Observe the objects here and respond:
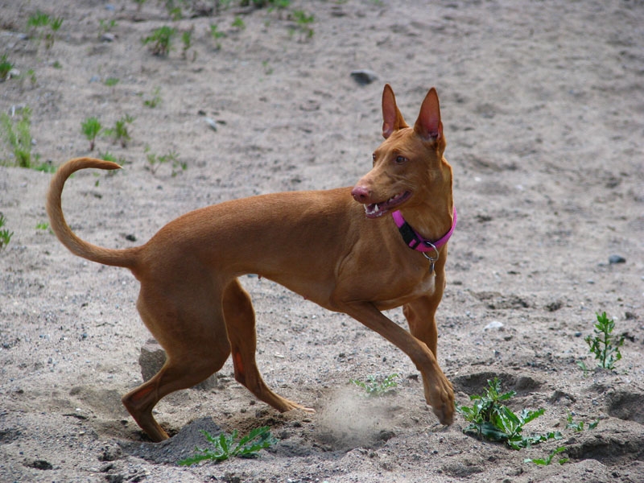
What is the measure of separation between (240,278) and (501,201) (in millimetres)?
3803

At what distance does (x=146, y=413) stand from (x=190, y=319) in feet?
2.02

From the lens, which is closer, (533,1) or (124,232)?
(124,232)

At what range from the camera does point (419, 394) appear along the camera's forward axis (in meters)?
9.07

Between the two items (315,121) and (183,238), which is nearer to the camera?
(183,238)

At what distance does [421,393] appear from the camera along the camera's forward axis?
9.13 metres

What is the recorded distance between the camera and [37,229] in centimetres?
1248

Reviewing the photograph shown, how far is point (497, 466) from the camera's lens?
7.23 metres

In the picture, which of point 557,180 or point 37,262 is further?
point 557,180

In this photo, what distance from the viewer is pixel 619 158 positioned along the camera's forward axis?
16.8 meters

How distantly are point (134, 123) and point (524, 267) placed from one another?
5.34 m

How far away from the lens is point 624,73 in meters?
20.1

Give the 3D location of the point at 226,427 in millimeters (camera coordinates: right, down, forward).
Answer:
(-561, 1096, 8812)

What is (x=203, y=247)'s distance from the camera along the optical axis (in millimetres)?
8172

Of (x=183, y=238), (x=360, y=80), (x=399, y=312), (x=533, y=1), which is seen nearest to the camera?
(x=183, y=238)

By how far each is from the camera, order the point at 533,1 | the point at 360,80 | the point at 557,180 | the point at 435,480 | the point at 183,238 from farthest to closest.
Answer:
the point at 533,1 > the point at 360,80 > the point at 557,180 > the point at 183,238 > the point at 435,480

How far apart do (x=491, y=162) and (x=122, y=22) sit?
6.30 m

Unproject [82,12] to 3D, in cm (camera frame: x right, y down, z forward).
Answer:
(-324, -310, 2027)

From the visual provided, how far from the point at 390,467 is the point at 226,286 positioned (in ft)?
5.62

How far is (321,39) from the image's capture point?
67.3 ft

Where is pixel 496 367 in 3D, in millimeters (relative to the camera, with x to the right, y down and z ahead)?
(1112, 803, 9555)

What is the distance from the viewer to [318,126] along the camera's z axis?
56.1 feet

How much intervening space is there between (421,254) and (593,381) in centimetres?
154
